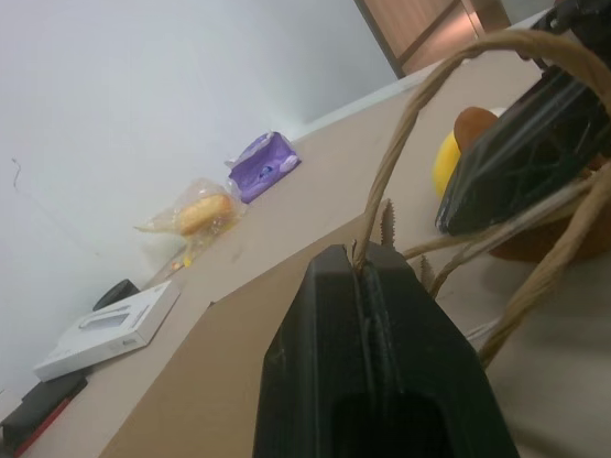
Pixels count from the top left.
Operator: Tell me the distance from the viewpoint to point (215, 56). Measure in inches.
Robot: 32.4 inches.
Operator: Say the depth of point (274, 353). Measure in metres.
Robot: Its depth is about 0.069 metres.
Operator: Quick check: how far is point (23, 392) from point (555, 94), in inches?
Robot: About 26.1 inches apart.
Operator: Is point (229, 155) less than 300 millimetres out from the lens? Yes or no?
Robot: no
